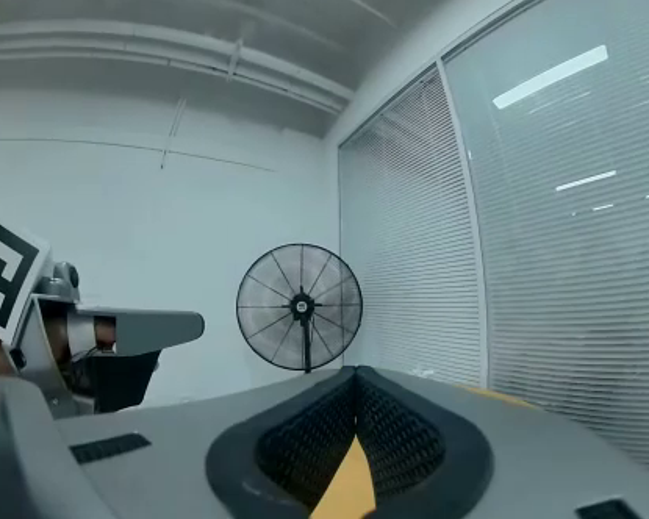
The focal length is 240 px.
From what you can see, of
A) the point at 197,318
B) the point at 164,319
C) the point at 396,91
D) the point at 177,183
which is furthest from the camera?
the point at 177,183

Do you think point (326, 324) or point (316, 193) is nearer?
point (326, 324)

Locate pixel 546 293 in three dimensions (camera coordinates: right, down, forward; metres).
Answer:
(0.746, 0.123, 0.592)

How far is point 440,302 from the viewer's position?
0.990m

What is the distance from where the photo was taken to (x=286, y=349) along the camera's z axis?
147.5 centimetres

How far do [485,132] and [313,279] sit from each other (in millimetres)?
1237

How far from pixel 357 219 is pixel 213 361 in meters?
1.408

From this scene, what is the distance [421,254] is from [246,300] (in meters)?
1.074

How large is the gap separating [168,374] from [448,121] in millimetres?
2258

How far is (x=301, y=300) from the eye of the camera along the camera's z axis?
4.859 feet

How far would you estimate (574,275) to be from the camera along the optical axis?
0.509 m

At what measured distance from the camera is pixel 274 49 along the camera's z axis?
1.861 meters

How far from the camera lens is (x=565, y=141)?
51.1 centimetres

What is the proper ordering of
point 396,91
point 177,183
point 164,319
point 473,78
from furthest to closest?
point 177,183 > point 396,91 > point 473,78 > point 164,319

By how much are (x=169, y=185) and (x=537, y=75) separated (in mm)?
2229

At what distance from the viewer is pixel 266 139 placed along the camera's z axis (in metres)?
1.918

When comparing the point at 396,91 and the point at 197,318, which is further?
the point at 396,91

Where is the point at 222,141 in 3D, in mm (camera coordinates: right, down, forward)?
(-854, -954, 1765)

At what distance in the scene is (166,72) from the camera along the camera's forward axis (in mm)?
1620

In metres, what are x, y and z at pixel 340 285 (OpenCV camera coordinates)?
(0.095, 0.161, 1.451)

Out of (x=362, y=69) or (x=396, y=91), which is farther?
(x=362, y=69)

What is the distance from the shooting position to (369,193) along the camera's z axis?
1.518 metres

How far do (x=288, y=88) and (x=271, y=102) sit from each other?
41.3cm
